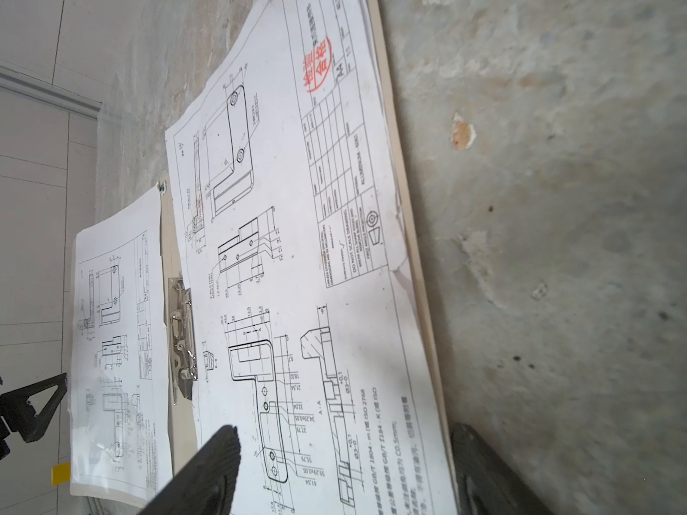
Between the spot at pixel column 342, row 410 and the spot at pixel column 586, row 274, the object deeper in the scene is the spot at pixel column 342, row 410.
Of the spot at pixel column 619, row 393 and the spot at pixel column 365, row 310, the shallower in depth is the spot at pixel column 619, row 393.
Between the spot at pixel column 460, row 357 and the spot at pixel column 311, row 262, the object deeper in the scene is the spot at pixel column 311, row 262.
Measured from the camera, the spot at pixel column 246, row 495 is 17.5 cm away.
